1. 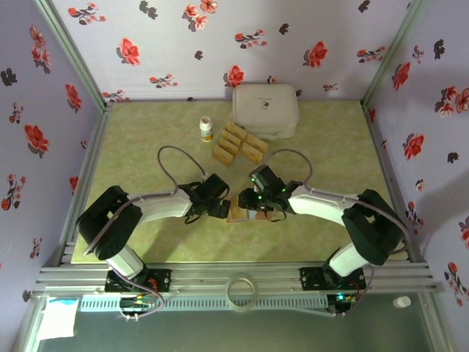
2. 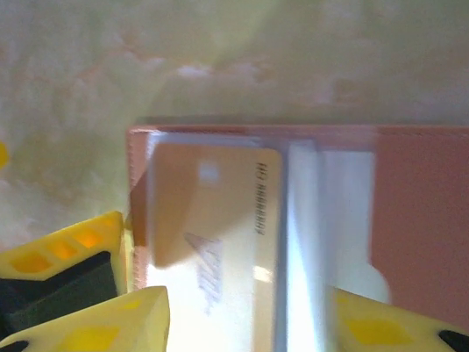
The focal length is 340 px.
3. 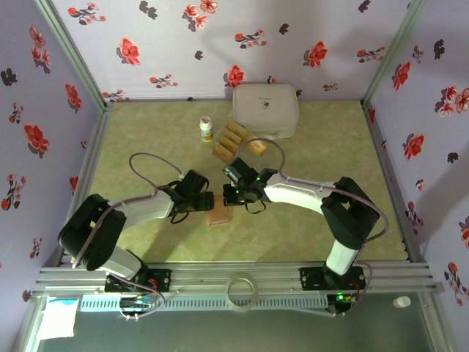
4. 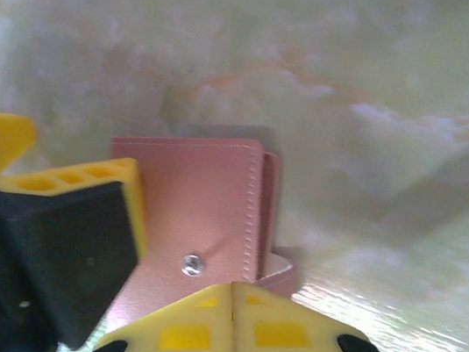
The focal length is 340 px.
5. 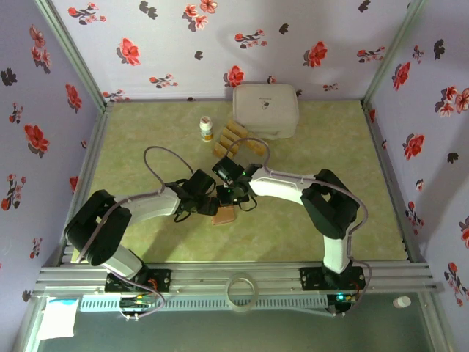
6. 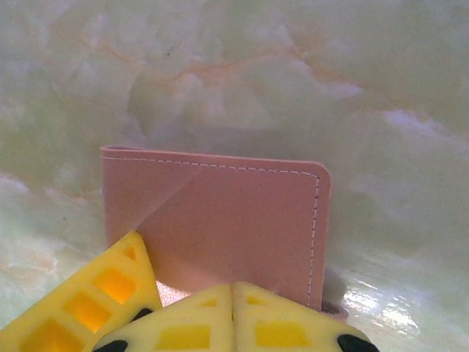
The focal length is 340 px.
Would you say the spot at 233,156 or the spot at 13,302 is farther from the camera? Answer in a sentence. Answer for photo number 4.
Looking at the spot at 233,156 and the spot at 13,302, the one further back is the spot at 233,156.
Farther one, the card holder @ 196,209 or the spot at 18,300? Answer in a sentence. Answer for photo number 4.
Out of the card holder @ 196,209 and the spot at 18,300, the one further from the camera is the card holder @ 196,209.
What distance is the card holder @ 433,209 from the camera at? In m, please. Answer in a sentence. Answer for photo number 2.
The camera is separated from the card holder @ 433,209 by 0.105 meters.
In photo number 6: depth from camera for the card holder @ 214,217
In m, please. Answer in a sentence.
The camera is separated from the card holder @ 214,217 by 0.112 meters.
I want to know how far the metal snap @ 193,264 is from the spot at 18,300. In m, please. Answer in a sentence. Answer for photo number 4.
Measured point to point, the metal snap @ 193,264 and the spot at 18,300 are 0.077 meters apart.
